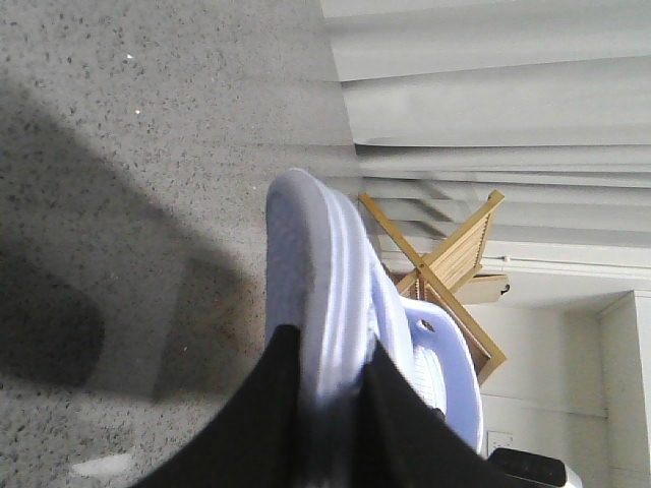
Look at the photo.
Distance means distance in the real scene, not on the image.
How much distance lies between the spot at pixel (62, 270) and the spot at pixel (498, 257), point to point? 131.4 cm
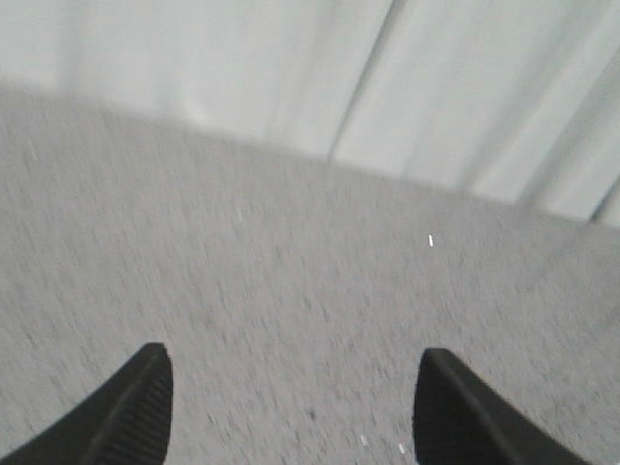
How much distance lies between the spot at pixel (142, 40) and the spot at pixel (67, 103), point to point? 8.1 cm
